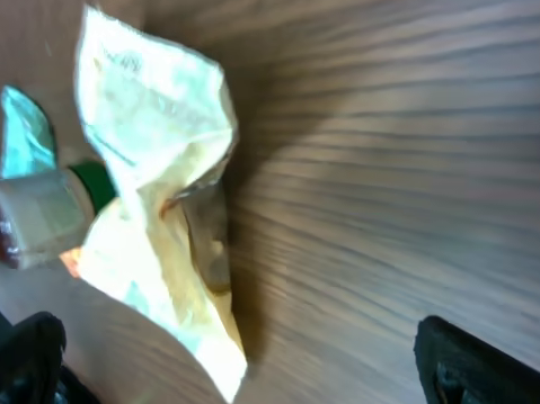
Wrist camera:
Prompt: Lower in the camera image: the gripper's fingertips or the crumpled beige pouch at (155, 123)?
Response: The gripper's fingertips.

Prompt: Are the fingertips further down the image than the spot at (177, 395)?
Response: No.

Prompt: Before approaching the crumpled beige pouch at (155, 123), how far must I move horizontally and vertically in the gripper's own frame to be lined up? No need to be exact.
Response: 36 mm left, then 39 mm up.

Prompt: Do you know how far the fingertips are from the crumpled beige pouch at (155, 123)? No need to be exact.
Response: 87 mm.

